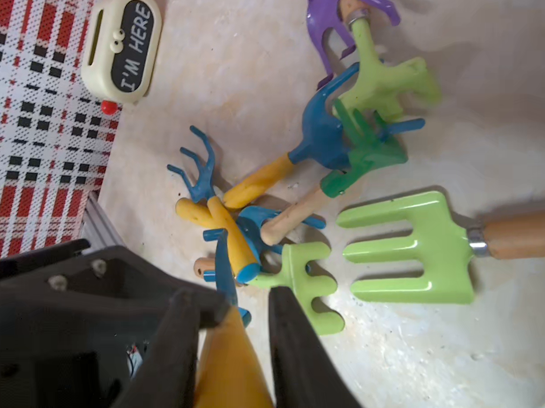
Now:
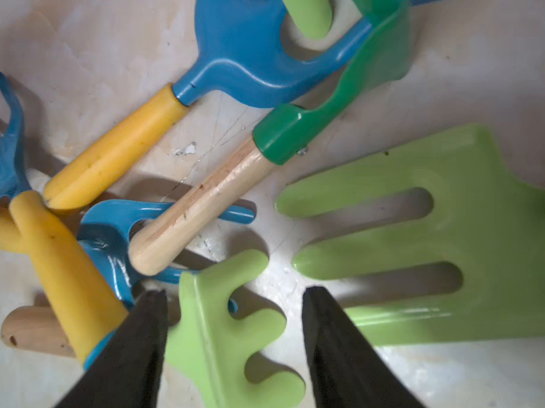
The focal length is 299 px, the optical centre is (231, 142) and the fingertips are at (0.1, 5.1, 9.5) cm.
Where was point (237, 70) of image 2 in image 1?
[318, 149]
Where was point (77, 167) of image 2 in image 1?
[239, 188]
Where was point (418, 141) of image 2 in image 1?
[406, 196]
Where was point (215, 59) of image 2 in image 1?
[309, 143]
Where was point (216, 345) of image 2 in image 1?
[297, 287]
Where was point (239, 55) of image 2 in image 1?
[320, 142]
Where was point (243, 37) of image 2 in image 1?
[324, 134]
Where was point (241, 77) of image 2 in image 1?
[320, 152]
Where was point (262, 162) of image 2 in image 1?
[324, 196]
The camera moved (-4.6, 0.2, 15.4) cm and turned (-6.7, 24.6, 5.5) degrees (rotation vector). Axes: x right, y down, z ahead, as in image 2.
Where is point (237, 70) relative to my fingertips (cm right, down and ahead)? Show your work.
In image 1: (318, 149)
Lens distortion: small
Corrected for the turn = (318, 149) rotated by (6.7, -24.6, -5.5) degrees = (186, 112)
Disparity in x = 186 - 237 = -51 px
Pixels from centre = 186 - 231 = -45 px
Depth = (focal length * move right - pixels from centre * move ahead) / disparity = (299 * (-4.6) - (-45) * 15.4) / (-51) = (-1375.4 - (-693)) / (-51) = -682.4 / (-51) = 13.4 cm
Right of the camera ~ 0.3 cm
Down from the camera ~ -3.1 cm
From the fingertips = (right, down, depth) - fingertips = (0.3, -3.1, 13.4) - (0.1, 5.1, 9.5) = (0.2, -8.2, 3.9) cm
If I closed now, would that point be between the fingertips? no
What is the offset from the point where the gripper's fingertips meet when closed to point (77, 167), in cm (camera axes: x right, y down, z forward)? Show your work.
In image 1: (239, 188)
Lens distortion: small
Corrected for the turn = (239, 188) rotated by (6.7, -24.6, -5.5) degrees = (108, 160)
Disparity in x = 108 - 77 = 31 px
Pixels from centre = 108 - 231 = -123 px
Depth = (focal length * move right - pixels from centre * move ahead) / disparity = (299 * (-4.6) - (-123) * 15.4) / 31 = (-1375.4 - (-1894.2)) / 31 = 518.8 / 31 = 16.7 cm
Right of the camera = (x - centre x) * depth / focal length = (77 - 231) * 16.7 / 299 = -8.6 cm
Down from the camera = (y - centre y) * depth / focal length = (167 - 142) * 16.7 / 299 = 1.4 cm
From the fingertips = (right, down, depth) - fingertips = (-8.6, 1.4, 16.7) - (0.1, 5.1, 9.5) = (-8.7, -3.7, 7.2) cm
If I closed now, would that point be between the fingertips? no
